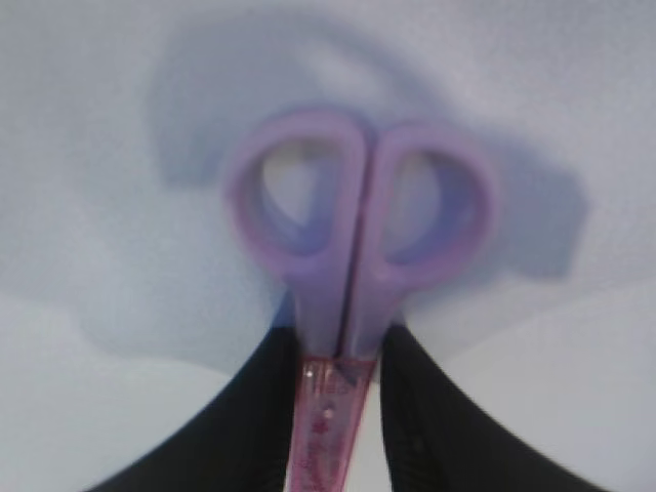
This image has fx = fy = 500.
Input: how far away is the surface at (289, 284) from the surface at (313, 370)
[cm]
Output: About 2.3 cm.
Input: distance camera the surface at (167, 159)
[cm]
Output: About 9.6 cm.
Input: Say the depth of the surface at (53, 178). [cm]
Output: About 9.8 cm.
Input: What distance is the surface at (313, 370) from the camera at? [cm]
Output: About 11.6 cm.
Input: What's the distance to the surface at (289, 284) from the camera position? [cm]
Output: About 10.6 cm.
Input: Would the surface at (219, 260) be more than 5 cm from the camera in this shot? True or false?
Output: True.
